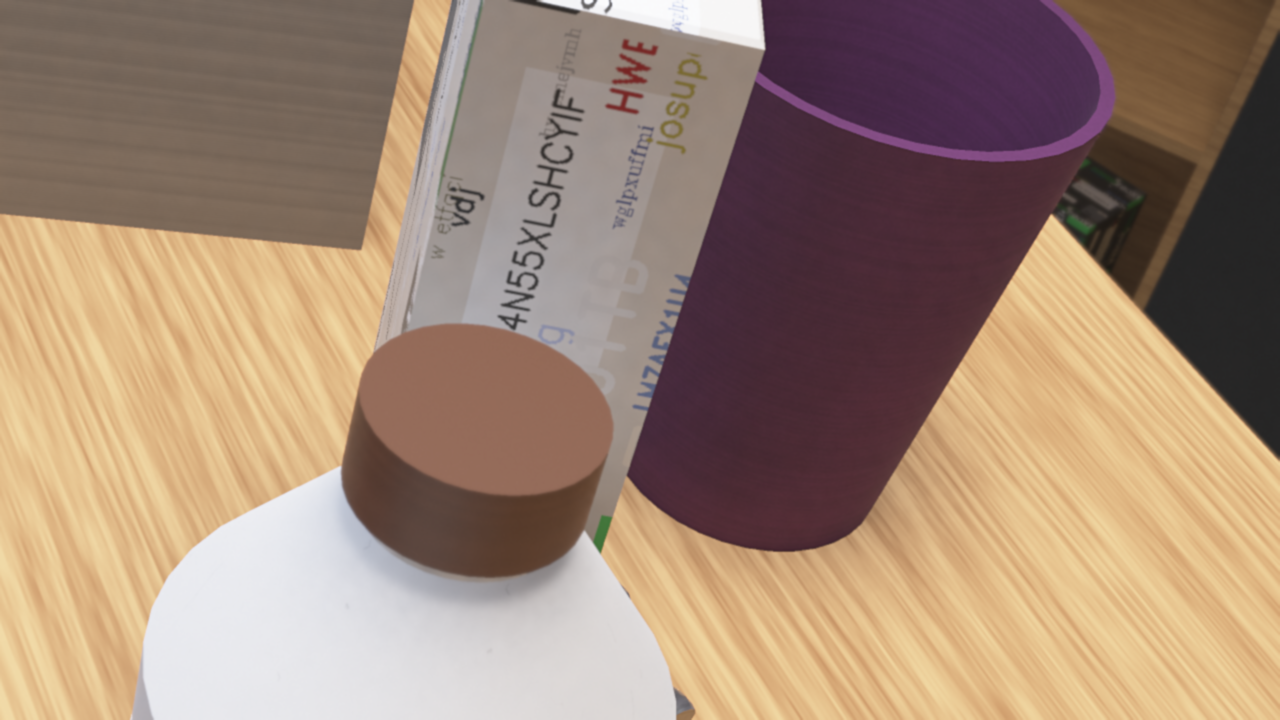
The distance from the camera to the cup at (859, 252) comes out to 42.2 cm.
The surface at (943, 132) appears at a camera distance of 48.5 cm.
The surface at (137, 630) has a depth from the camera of 42.3 cm.
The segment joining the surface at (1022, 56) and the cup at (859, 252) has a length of 7.3 cm.
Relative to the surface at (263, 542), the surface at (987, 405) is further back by 26.6 cm.
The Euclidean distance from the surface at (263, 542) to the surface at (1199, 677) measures 27.0 cm.
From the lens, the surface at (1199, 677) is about 48.6 cm away.
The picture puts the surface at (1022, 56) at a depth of 46.8 cm.
